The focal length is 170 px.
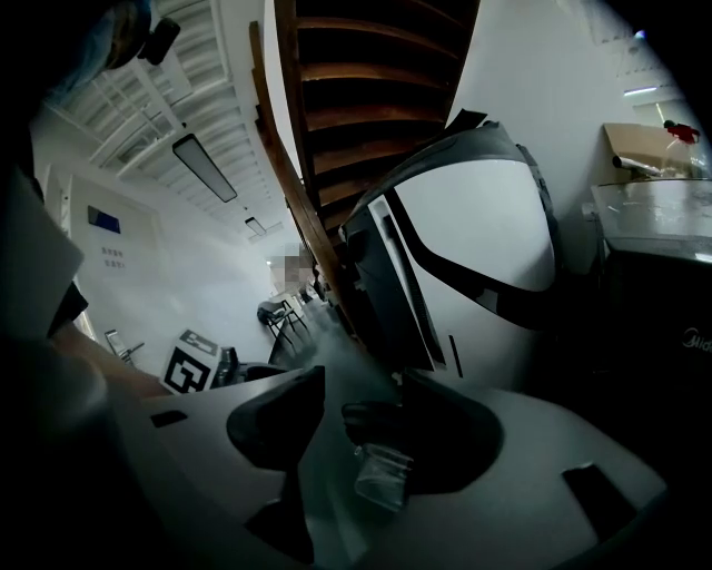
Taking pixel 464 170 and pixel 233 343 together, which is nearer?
pixel 464 170

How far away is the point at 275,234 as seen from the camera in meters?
3.910

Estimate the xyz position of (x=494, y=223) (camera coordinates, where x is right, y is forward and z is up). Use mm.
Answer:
(261, 261, 126)

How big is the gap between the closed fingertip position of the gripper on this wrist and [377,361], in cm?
138.6

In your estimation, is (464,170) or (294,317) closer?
(464,170)

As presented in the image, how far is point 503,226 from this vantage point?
0.836 feet

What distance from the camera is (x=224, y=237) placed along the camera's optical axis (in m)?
2.461

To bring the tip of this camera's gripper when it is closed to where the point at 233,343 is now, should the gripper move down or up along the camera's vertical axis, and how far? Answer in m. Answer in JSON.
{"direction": "down", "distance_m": 0.539}

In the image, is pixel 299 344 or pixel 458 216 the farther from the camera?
pixel 299 344

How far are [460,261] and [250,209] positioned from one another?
363.5cm

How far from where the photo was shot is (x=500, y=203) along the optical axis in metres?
0.242

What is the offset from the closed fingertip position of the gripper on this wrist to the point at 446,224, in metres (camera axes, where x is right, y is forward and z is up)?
(0.193, 0.215, 0.189)

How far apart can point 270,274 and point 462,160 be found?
14.795 ft

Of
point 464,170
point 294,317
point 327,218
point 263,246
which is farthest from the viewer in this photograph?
point 263,246

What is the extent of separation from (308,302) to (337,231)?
9.819 feet

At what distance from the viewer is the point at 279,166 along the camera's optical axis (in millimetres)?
1074

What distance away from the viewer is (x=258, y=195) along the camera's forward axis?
247.5 centimetres

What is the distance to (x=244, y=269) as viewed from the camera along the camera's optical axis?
9.169 ft

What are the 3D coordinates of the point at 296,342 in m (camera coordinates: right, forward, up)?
(-0.982, 2.479, -0.847)

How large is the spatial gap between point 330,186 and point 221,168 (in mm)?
1612

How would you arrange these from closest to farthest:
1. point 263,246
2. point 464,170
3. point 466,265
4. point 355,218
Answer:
1. point 464,170
2. point 466,265
3. point 355,218
4. point 263,246

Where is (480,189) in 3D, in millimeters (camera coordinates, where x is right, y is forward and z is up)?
(227, 250, 186)

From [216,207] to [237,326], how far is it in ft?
6.458

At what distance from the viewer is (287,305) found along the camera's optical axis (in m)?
2.952

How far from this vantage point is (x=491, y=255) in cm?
28.7

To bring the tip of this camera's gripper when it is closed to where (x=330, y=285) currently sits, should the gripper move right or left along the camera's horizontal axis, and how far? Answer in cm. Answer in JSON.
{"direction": "left", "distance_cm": 22.9}

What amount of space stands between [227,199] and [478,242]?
257.1 centimetres
